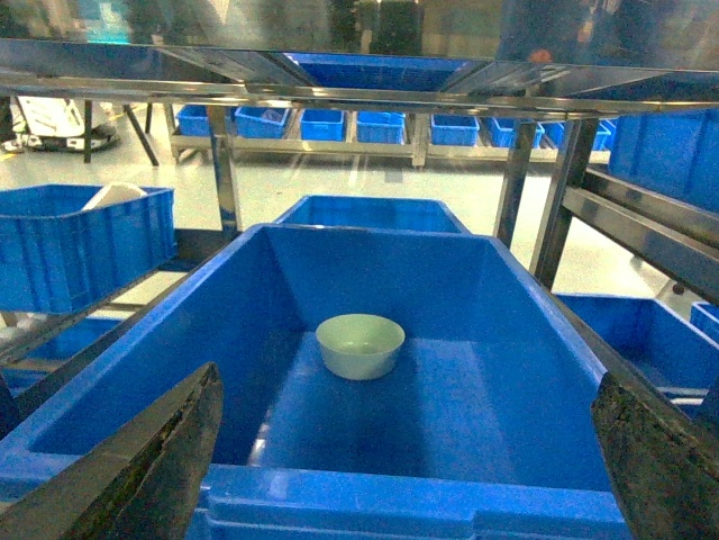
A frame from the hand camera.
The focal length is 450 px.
**depth of the point at (94, 267)
Roughly is fine.**
793 mm

**What's the distance from my viewpoint to the point at (544, 329)? Roughly is fine.**
406 mm

**camera to the point at (638, 479) distance pls
Roughly is fine.**
85 mm

**Give me the range from the camera to the point at (272, 295). Roughly is fine.**
674 mm

**What's the range from the camera to the point at (312, 384)? Roughly is fine.**
580 mm

**The point at (656, 456) — depth? Roughly is fine.**
81 mm

**Let me know the depth of the point at (225, 163). Roughly is fine.**
1007 mm

**how far is it the point at (225, 163) to the point at (544, 329)
Roughly is fine.**
827 mm

